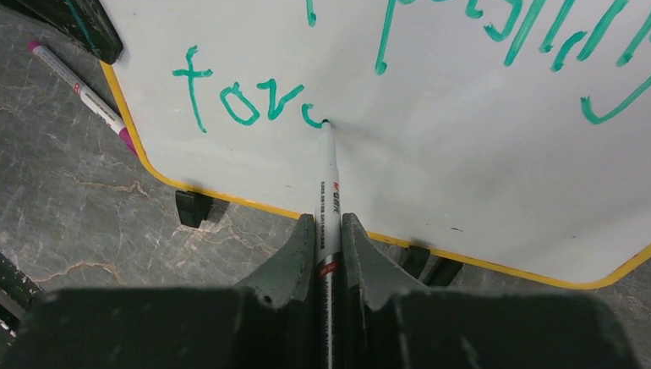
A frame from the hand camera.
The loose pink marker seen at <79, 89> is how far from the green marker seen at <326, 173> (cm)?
22.6
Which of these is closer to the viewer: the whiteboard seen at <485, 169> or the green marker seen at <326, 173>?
green marker
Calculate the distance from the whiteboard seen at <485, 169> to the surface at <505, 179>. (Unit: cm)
1.2
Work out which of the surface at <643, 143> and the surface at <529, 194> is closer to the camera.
surface at <643, 143>
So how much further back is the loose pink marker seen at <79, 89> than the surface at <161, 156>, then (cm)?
3.8
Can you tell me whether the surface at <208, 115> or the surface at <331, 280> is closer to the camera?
surface at <331, 280>
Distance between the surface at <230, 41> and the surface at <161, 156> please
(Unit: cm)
10.3
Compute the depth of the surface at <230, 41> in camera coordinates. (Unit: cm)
16.2
